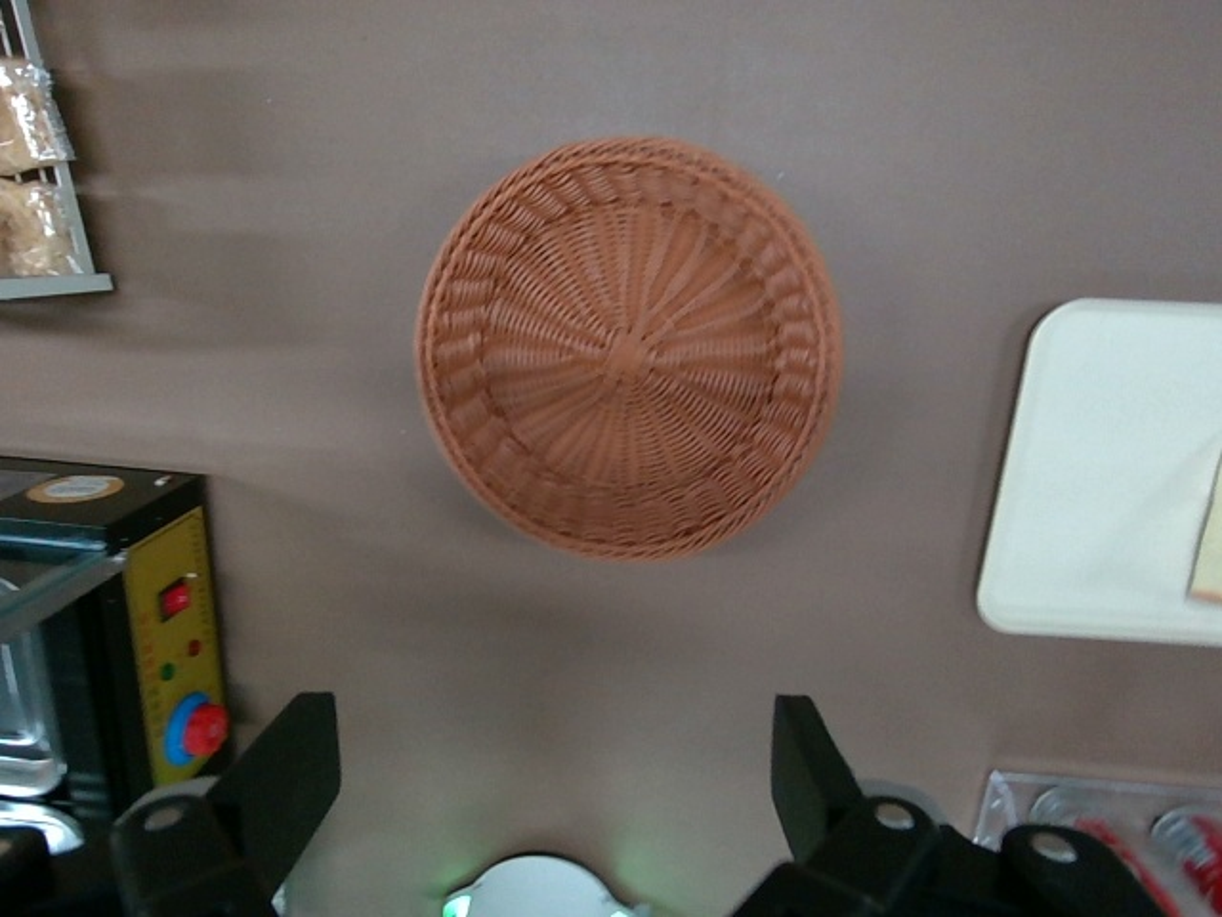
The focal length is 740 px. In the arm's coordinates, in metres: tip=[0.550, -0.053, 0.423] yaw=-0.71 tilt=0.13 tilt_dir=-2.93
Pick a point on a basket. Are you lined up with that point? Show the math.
Basket: pixel (631, 333)
Going straight down, the gripper lands at: (639, 392)
Gap right in the picture ≈ -0.006 m
Gap up in the picture ≈ 0.045 m
Picture right, in the arm's axes = (cos(yaw), sin(yaw)) = (cos(-0.71), sin(-0.71)) = (0.758, -0.652)
Picture up, in the arm's axes = (-sin(yaw), cos(yaw)) = (0.652, 0.758)
Move = gap right × picture right + gap up × picture up = -0.006 × (0.758, -0.652) + 0.045 × (0.652, 0.758) = (0.025, 0.038) m
Goal = tip + move = (0.550, -0.053) + (0.025, 0.038) = (0.575, -0.015) m
Length of the move = √(0.025² + 0.038²) = 0.045 m
Lined up (within 0.02 m)? 0.045 ≥ 0.02, so no
